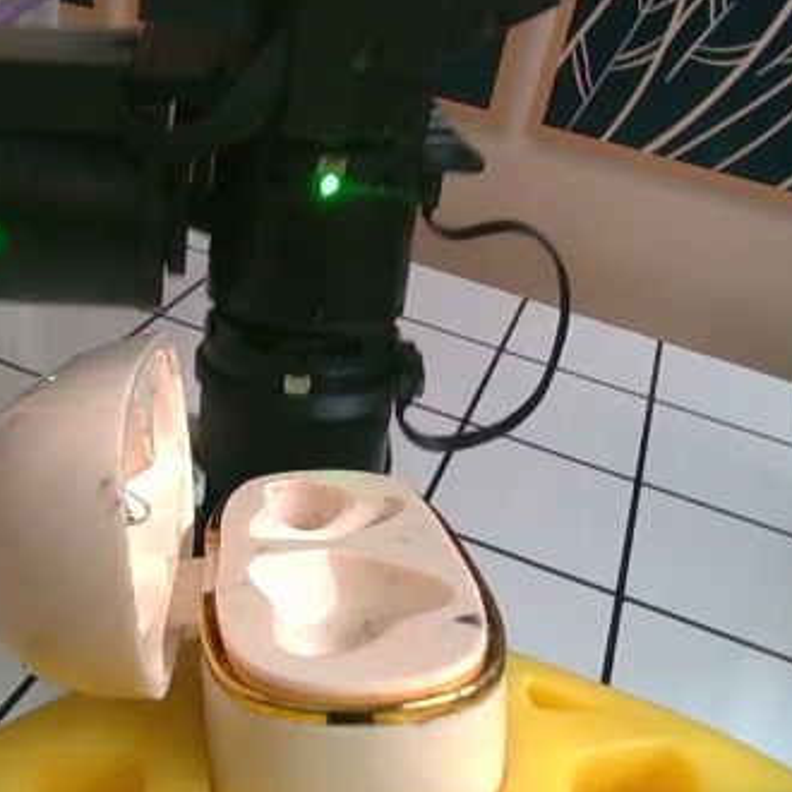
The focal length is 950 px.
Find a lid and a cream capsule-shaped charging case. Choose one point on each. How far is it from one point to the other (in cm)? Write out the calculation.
Lid: at (78, 488), depth ≈ 7.2 cm
Cream capsule-shaped charging case: at (344, 620), depth ≈ 7.5 cm
Difference across the image ≈ 2.3 cm
Depth difference = 7.5 − 7.2 = 0.3 cm
Distance = √(difference across the image² + depth difference²) = √(2.3² + 0.3²) = 2.3 cm
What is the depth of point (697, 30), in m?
0.65
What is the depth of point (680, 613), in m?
0.43
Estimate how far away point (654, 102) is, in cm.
68.1
